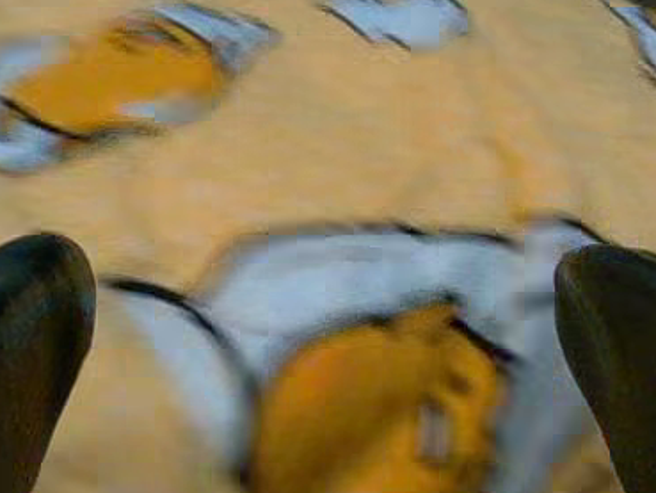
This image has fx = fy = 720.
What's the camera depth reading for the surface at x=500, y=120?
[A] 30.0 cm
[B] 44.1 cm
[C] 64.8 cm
[B] 44.1 cm

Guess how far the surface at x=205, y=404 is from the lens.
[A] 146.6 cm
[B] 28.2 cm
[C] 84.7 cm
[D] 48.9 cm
[B] 28.2 cm

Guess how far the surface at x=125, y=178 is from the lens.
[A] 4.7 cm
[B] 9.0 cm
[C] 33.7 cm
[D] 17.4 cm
[C] 33.7 cm

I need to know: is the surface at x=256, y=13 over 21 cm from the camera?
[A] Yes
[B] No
[A] Yes

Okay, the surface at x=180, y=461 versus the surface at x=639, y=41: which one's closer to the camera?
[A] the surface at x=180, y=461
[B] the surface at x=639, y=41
[A] the surface at x=180, y=461

